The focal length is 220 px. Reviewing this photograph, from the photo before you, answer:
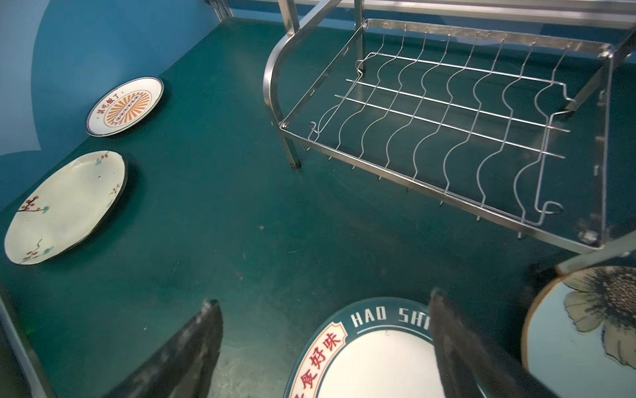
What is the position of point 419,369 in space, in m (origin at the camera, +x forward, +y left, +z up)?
(0.205, -0.093, -0.157)

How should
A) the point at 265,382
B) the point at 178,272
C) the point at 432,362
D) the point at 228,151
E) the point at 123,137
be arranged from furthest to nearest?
the point at 123,137 > the point at 228,151 > the point at 178,272 > the point at 265,382 > the point at 432,362

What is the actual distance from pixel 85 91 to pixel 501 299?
32.12 inches

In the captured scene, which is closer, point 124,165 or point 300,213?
point 300,213

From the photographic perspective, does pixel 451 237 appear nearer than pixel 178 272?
Yes

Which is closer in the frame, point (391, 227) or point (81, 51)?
point (391, 227)

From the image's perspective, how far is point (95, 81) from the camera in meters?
0.505

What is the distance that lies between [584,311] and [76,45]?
0.884 metres

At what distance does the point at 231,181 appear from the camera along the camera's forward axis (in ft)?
1.186

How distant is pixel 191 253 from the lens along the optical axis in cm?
31.1

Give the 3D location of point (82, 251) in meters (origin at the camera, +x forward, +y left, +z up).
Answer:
(0.345, 0.366, -0.095)

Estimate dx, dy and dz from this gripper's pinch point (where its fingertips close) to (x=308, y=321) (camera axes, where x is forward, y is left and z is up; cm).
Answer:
(15.1, 1.1, -8.8)

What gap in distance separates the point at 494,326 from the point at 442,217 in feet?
0.362

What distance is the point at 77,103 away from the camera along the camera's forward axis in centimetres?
49.1

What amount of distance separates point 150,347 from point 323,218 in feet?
0.809

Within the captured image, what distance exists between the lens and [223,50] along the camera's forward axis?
0.591 m

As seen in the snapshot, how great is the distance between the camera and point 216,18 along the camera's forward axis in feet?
2.226

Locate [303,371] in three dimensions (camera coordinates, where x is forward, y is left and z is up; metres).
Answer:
(0.208, 0.014, -0.161)

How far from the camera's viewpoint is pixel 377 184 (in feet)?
1.023

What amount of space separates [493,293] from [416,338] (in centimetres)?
9.2

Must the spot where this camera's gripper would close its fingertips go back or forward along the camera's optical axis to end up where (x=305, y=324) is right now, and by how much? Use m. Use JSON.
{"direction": "forward", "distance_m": 0.150}

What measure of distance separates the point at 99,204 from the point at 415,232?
510mm

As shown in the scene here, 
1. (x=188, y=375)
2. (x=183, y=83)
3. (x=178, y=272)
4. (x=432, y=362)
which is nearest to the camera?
(x=188, y=375)

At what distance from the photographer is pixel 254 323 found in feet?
0.831

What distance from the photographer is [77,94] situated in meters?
0.487

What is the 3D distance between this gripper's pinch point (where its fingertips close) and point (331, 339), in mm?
155

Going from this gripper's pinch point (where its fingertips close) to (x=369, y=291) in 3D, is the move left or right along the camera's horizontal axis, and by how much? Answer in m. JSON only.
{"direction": "right", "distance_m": 0.057}
